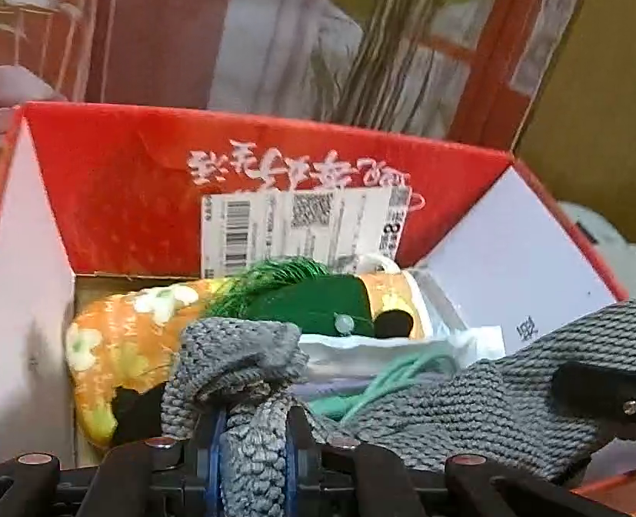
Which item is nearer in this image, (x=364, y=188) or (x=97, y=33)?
(x=364, y=188)

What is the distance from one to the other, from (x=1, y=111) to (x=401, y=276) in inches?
16.55

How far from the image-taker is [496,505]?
77 millimetres

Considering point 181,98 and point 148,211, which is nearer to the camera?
point 148,211

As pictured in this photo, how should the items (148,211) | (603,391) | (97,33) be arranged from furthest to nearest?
1. (97,33)
2. (148,211)
3. (603,391)

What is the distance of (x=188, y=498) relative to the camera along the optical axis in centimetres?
8.8

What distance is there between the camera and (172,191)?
295mm

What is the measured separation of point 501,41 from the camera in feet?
1.91

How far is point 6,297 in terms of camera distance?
7.14 inches

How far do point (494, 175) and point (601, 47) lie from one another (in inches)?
14.90

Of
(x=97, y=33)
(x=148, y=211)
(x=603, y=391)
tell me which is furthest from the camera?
(x=97, y=33)

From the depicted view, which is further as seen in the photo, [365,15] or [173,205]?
[365,15]

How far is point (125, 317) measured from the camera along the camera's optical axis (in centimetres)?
25.4

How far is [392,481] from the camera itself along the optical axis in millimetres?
86

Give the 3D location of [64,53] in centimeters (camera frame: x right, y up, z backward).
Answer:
(-23.2, 19.5, -47.2)

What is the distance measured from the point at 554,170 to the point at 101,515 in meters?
0.72

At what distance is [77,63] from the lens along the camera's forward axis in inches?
19.03

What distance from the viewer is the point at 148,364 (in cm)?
24.3

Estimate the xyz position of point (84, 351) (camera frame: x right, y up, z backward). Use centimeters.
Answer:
(-10.4, -4.2, -23.9)

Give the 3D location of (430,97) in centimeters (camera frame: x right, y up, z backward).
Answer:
(12.7, 17.8, -61.1)

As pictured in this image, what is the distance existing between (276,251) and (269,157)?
6.3 cm

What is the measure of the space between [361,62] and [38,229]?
0.41 meters

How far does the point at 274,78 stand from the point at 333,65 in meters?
0.06
